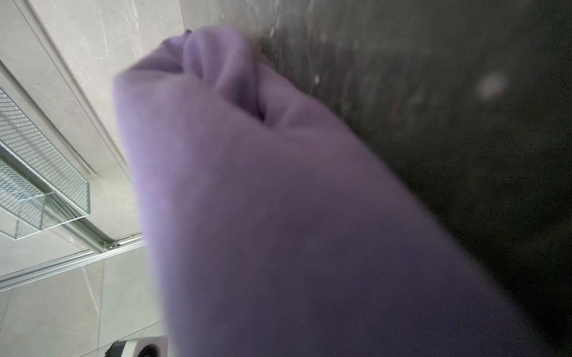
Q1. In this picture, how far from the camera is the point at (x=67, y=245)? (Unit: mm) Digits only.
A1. 650

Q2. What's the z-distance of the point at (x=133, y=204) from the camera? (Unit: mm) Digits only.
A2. 650

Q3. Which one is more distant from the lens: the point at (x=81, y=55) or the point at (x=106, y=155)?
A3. point at (x=106, y=155)

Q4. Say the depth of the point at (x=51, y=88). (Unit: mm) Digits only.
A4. 367

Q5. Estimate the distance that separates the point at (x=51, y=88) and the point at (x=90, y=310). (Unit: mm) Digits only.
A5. 635

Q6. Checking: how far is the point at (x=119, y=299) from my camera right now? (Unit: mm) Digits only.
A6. 662

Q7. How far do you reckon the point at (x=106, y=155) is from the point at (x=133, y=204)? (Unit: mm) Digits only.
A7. 207

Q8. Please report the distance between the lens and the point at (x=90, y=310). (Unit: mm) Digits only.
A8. 634

